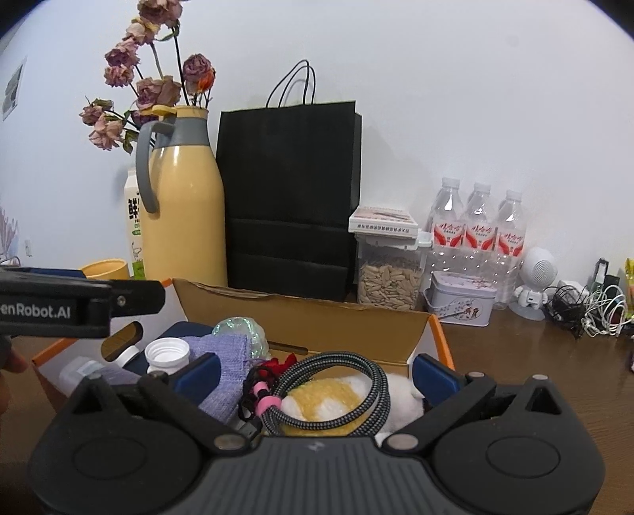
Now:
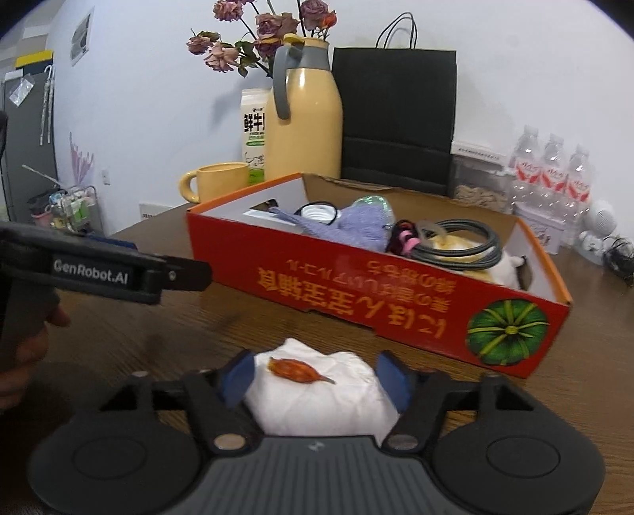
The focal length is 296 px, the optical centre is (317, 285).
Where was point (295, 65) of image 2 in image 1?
[166, 143]
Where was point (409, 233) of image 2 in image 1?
[264, 386]
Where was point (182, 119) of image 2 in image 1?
[89, 193]
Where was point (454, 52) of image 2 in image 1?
[353, 103]
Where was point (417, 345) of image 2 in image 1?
out of view
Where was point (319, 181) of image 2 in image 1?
[191, 288]
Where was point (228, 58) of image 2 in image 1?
[111, 134]
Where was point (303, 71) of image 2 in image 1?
[177, 150]
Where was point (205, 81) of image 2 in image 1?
[108, 151]
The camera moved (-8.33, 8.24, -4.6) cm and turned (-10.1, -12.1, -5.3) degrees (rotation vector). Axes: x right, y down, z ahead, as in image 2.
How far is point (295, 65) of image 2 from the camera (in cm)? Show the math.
Match in image 1: (166, 143)
Lens distortion: too large to triangulate
Depth by eye ≈ 38.5 cm
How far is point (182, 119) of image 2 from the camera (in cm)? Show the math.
Match in image 1: (89, 193)
Lens distortion: too large to triangulate
Depth by eye ≈ 82.8 cm
